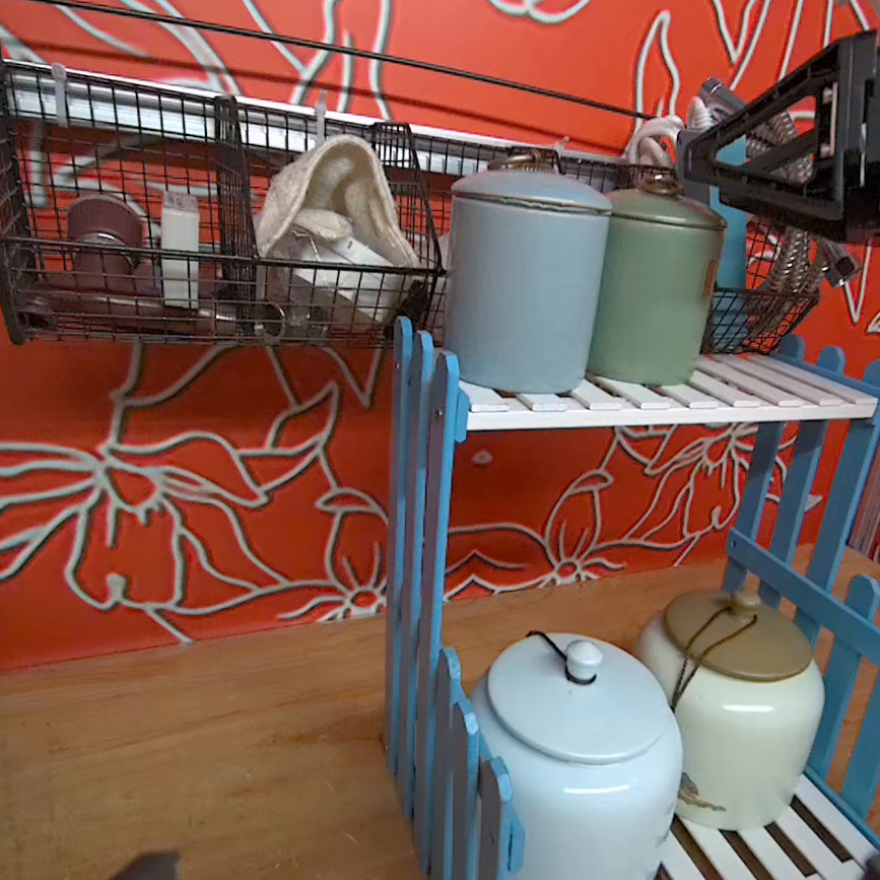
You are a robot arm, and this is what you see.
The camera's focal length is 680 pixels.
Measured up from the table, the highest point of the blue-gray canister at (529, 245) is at 35.9cm.
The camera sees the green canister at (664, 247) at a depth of 34.4cm.
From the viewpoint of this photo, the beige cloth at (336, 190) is 41.5cm away.
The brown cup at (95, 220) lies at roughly 38.0cm from the camera.
